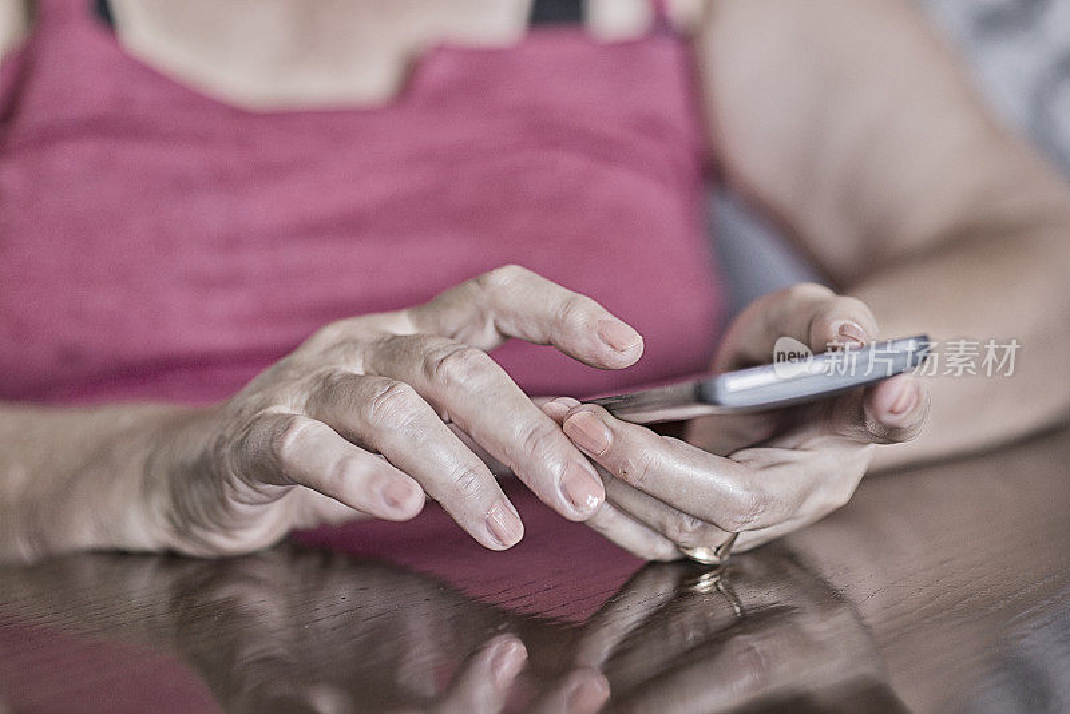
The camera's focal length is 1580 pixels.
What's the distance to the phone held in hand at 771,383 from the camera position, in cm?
Maybe 48.7 cm.
